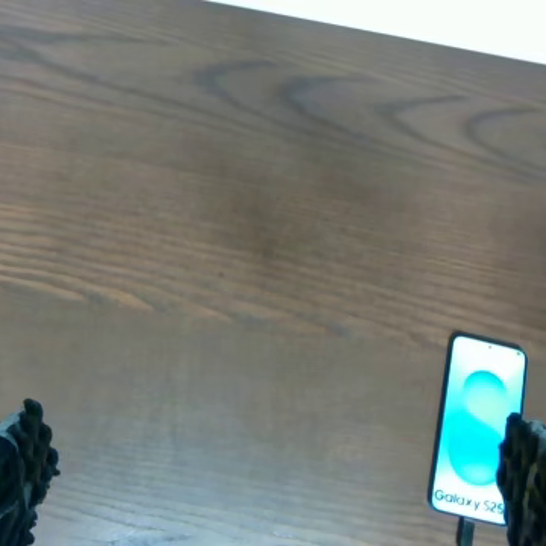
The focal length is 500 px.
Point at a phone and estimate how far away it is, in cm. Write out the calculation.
Position in the image: (483, 392)
Opposite edges: (466, 516), (490, 341)
Apparent size = sqrt((490 - 466)^2 + (516 - 341)^2) = 177 px
Physical size: about 15.8 cm
Depth = focal length * physical size / apparent size = 500 * 15.8 / 177 = 44.6 cm
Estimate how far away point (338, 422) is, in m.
0.441
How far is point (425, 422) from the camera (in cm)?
45.0
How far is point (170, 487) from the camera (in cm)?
41.2
